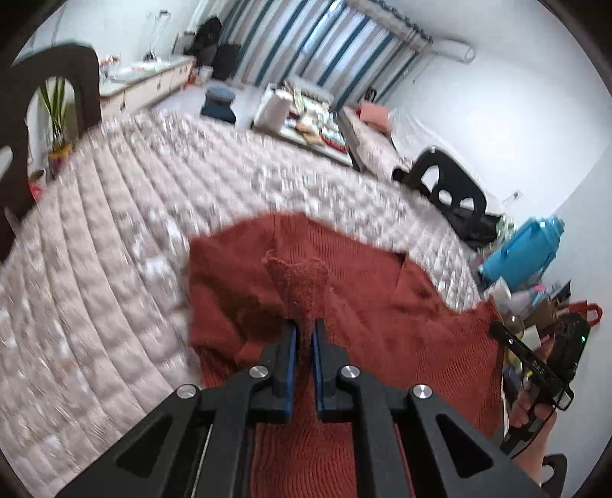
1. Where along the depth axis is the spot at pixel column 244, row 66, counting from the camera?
From the look of it, the spot at pixel column 244, row 66 is 272 centimeters from the camera.
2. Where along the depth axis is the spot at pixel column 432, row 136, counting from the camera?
From the look of it, the spot at pixel column 432, row 136 is 220 centimeters from the camera.
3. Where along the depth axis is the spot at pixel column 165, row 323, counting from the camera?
From the look of it, the spot at pixel column 165, row 323 is 16 centimeters from the camera.
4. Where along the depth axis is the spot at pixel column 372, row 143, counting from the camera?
From the look of it, the spot at pixel column 372, row 143 is 216 centimeters from the camera.
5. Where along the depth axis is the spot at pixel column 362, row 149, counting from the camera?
From the look of it, the spot at pixel column 362, row 149 is 214 centimeters from the camera.
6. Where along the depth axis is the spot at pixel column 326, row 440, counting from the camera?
From the look of it, the spot at pixel column 326, row 440 is 12 centimeters from the camera.
